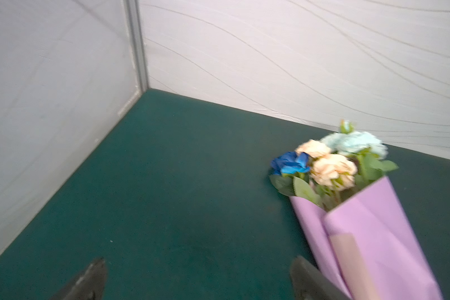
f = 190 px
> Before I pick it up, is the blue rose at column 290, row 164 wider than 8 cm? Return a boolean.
False
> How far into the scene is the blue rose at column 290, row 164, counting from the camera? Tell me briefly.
Estimated at 38.2 cm.
